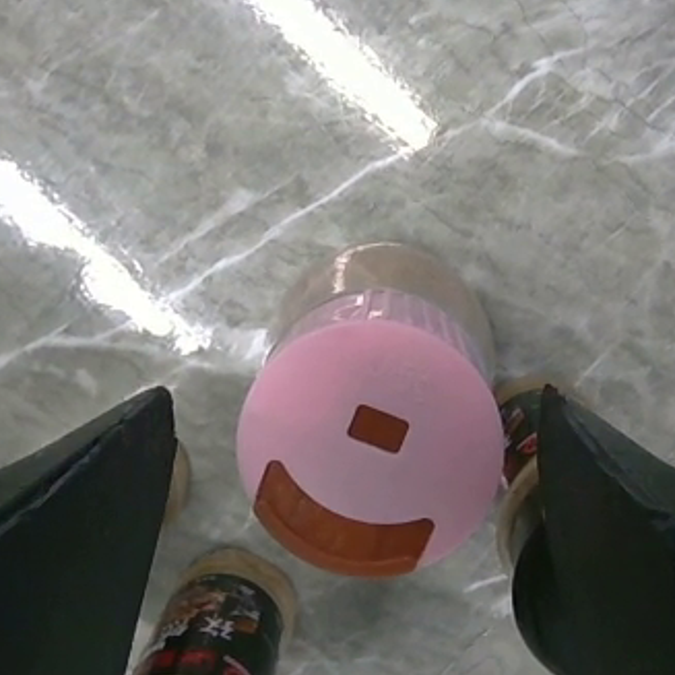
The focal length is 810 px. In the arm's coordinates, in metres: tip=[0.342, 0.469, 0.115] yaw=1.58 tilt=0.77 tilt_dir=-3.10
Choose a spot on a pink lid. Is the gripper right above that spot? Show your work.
Pink lid: at (368, 424)
Going straight down, the gripper lands at: (350, 408)
Gap right in the image: about 0.004 m
Gap up in the image: about 0.000 m
Image right, in the arm's axes = (cos(yaw), sin(yaw)) = (cos(1.58), sin(1.58)) = (-0.009, 1.000)
Image up, in the arm's axes = (-sin(yaw), cos(yaw)) = (-1.000, -0.009)
Move = gap right * image right + gap up * image up = 0.004 * (-0.009, 1.000) + 0.000 * (-1.000, -0.009) = (0.000, 0.004) m
Goal = tip + move = (0.342, 0.469) + (0.000, 0.004) = (0.342, 0.473) m
Distance to move = sqrt(0.000^2 + 0.004^2) = 0.004 m
Lined up (within 0.02 m)? 0.004 < 0.02, so yes
